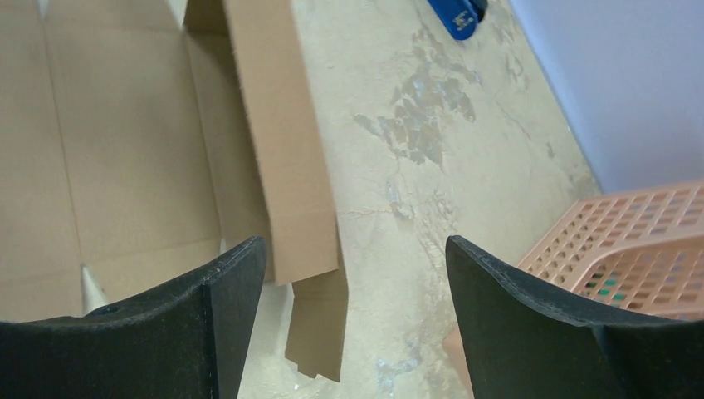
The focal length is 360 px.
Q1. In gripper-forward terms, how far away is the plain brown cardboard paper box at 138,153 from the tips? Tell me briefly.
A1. 4.5 inches ahead.

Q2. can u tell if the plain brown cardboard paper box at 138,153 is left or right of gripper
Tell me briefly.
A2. Left for the plain brown cardboard paper box at 138,153.

